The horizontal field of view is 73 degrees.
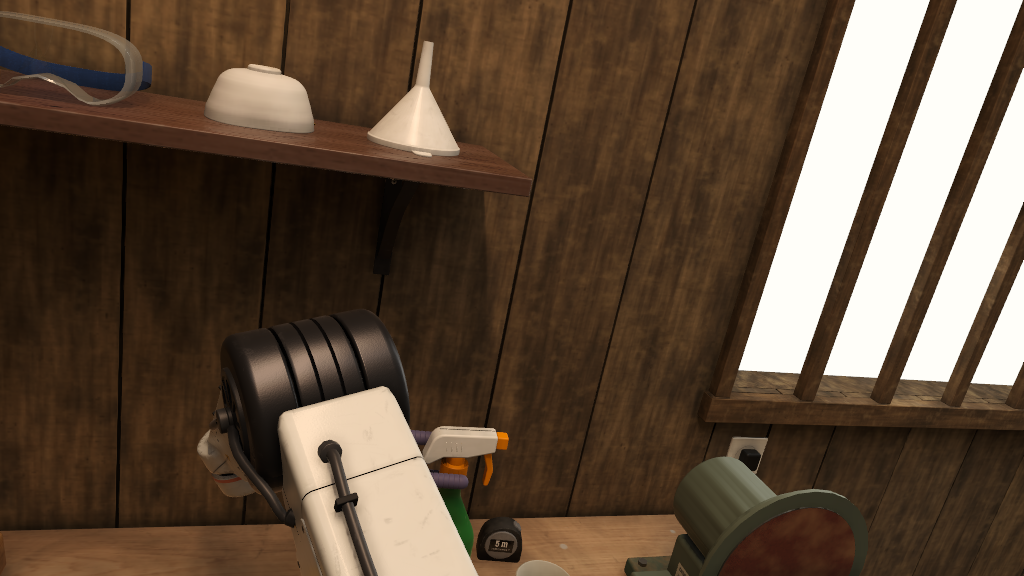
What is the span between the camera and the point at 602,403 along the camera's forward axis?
4.062ft

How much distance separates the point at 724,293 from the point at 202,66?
89.1 centimetres

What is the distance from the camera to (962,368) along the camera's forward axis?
144.1 cm

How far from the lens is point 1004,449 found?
1.607m

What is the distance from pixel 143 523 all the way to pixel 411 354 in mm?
483

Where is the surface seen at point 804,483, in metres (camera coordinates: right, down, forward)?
(0.611, 0.409, 1.455)

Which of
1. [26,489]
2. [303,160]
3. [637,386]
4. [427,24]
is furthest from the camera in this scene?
[637,386]

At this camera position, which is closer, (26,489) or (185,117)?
(185,117)

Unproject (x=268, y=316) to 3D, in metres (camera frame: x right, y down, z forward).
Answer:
(-0.355, 0.042, 1.015)

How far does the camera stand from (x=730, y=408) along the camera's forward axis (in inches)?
50.57

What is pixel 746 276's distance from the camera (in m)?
1.217

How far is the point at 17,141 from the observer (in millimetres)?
853

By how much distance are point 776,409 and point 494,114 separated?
2.552 feet

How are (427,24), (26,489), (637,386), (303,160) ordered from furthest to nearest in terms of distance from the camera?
1. (637,386)
2. (26,489)
3. (427,24)
4. (303,160)

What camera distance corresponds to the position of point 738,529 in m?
0.917

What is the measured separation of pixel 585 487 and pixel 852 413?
558mm

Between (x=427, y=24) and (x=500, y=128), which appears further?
(x=500, y=128)

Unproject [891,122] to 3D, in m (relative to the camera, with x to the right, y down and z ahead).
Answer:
(0.649, -0.283, 1.190)

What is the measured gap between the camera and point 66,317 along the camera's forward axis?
938 millimetres

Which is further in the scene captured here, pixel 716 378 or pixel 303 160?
pixel 716 378

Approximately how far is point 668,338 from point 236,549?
780 mm

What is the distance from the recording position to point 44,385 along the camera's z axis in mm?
960

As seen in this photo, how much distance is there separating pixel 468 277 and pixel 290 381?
0.680 m
